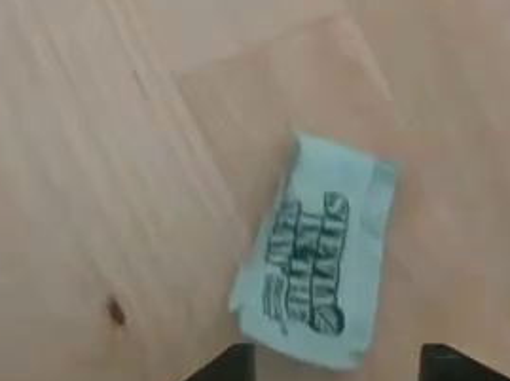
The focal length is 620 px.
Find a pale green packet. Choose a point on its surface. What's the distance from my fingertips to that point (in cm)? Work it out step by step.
Where the fingertips would meet: pixel (335, 368), depth ≈ 10.9 cm
Pale green packet: pixel (304, 294), depth ≈ 14.0 cm
Forward = object depth - fingertip depth = 14.0 - 10.9 = 3.1 cm
Right of the fingertips ≈ -0.4 cm
Down from the fingertips ≈ -1.1 cm
Distance = sqrt(forward^2 + right^2 + down^2) = sqrt(3.1^2 + (-0.4)^2 + (-1.1)^2) = 3.3 cm
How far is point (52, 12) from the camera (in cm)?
13.7
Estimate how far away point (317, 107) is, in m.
0.147
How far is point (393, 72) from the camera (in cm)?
15.2
